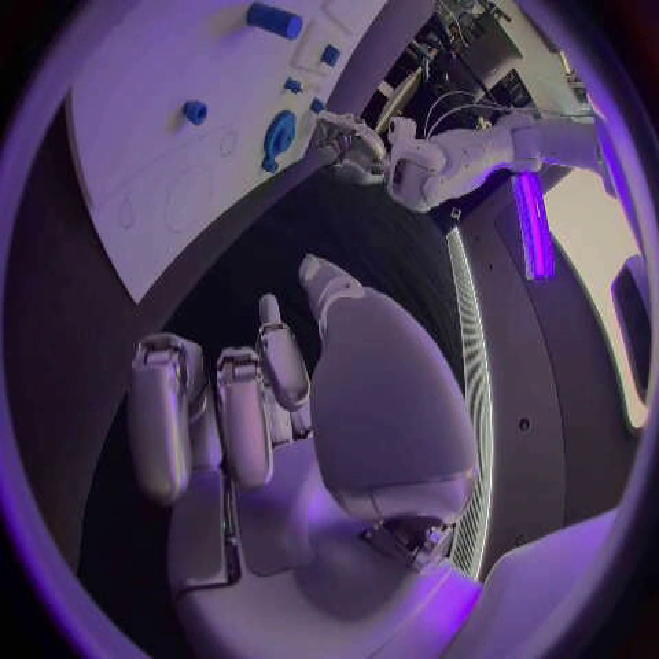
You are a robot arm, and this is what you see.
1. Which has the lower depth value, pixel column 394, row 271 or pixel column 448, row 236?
pixel column 394, row 271
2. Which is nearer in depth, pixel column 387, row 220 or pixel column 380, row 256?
pixel column 380, row 256
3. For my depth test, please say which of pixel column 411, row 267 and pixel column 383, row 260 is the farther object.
pixel column 411, row 267
